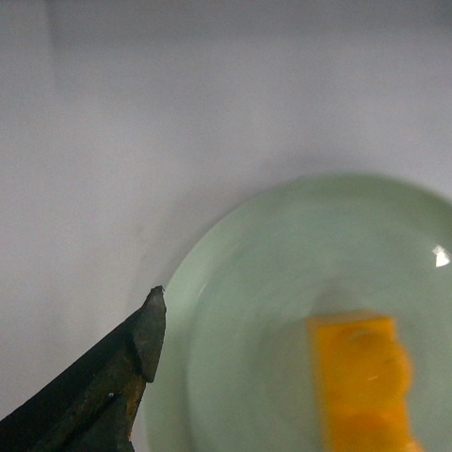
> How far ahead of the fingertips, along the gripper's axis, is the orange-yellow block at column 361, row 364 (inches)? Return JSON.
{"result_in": 0.8}
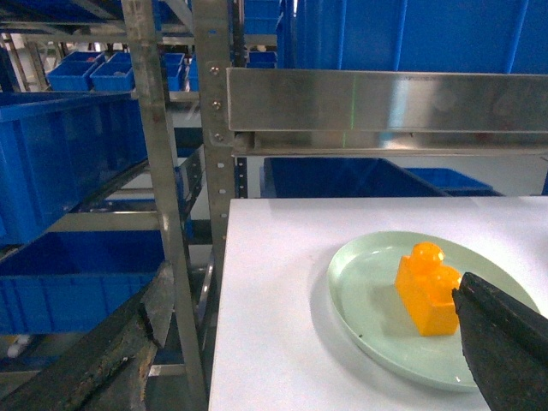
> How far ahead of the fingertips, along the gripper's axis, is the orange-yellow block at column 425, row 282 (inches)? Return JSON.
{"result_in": 5.5}
